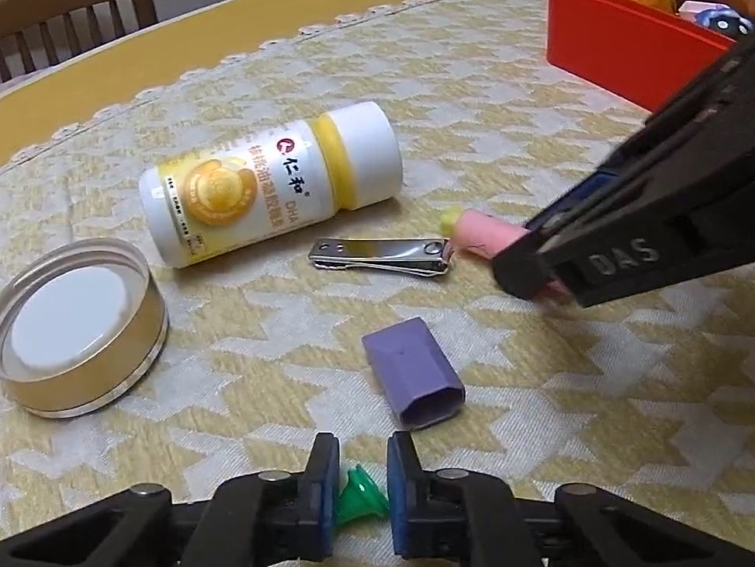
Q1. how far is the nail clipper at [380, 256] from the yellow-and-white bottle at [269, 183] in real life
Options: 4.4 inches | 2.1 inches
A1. 2.1 inches

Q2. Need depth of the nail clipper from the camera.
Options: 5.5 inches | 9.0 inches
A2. 9.0 inches

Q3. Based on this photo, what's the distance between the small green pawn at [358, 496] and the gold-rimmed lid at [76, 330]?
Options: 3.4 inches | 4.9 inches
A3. 4.9 inches

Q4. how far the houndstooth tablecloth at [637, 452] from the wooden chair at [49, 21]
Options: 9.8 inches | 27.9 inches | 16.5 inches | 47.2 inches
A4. 47.2 inches

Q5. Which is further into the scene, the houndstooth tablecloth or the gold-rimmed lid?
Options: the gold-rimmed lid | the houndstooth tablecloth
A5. the gold-rimmed lid

